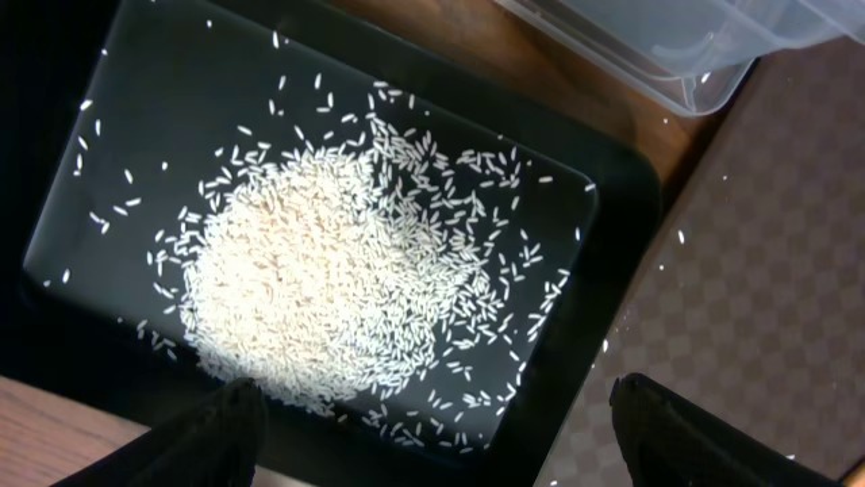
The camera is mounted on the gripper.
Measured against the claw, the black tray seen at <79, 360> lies left.
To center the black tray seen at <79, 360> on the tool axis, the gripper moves 16.2 centimeters left and 6.3 centimeters down.
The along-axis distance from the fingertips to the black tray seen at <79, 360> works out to 8.4 centimeters.
